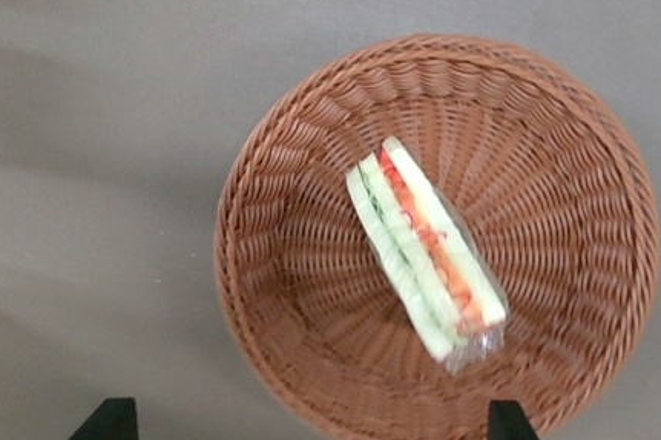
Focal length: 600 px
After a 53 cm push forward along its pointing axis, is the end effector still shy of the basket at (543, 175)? no
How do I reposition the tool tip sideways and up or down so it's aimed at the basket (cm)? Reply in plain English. Move the gripper 14.3 cm to the right and 3.9 cm up.
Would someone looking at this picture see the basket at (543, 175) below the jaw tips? No.
